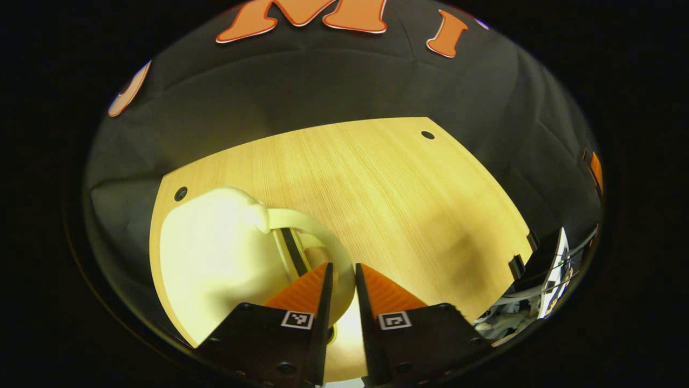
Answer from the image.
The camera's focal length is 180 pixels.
The wooden desk at 387,205 is at a depth of 39.4 cm.
As far as I can tell, the point at 477,267 is 30.0 cm from the camera.
Between the point at 237,87 and the point at 452,140, the one lying at greater depth is the point at 452,140.
Measured in 3D, the distance from the point at 385,229 to the wooden desk at 387,205 is 6.9 cm.
From the viewpoint of this photo, the point at 312,200 is 39.3 cm away.
A straight line from the point at 365,217 to the point at 414,195 would be 14.9 cm long.
The point at 414,195 sits 41.4 cm from the camera.
The point at 365,217 appears at a camera distance of 37.3 cm.
